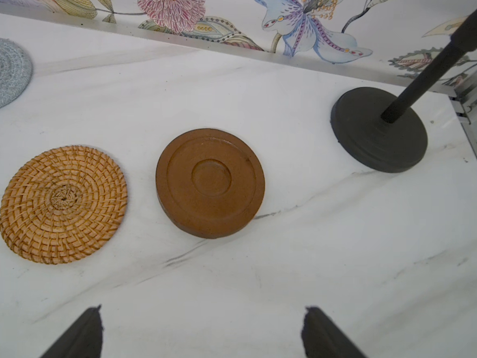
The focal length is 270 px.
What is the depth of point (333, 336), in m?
0.078
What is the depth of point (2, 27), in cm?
34.1
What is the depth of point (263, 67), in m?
0.367
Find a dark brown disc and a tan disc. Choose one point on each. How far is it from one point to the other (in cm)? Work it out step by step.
Dark brown disc: at (210, 182), depth ≈ 27.2 cm
Tan disc: at (64, 200), depth ≈ 24.6 cm
Gap in the image plane ≈ 13.3 cm
Depth gap = 27.2 − 24.6 = 2.6 cm
Distance = √(gap in the image plane² + depth gap²) = √(13.3² + 2.6²) = 13.6 cm
